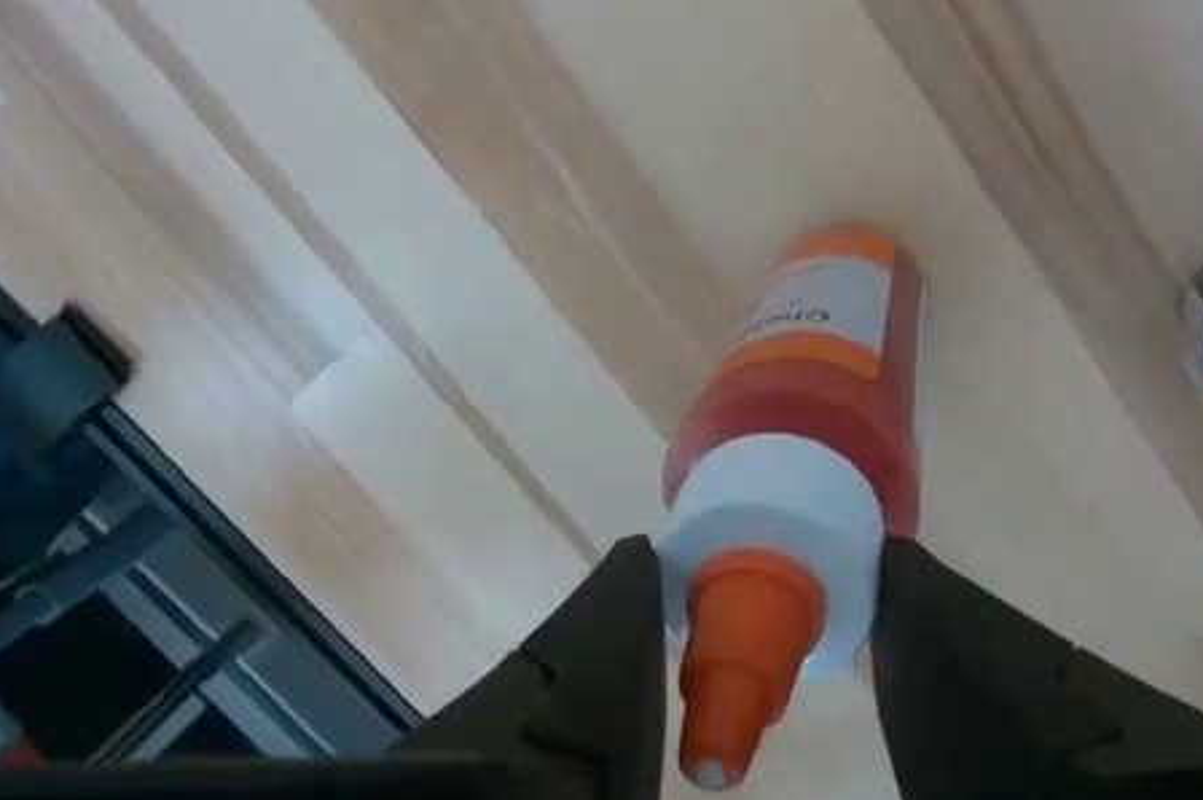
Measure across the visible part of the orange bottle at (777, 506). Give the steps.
Actual size ≈ 3.2 cm
Opposite edges: (670, 498), (917, 517)
Size in the image = √((917 − 670)² + (517 − 498)²) = 248 px
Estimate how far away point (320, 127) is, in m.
0.197
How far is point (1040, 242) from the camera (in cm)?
16.6
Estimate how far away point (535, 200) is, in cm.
19.1
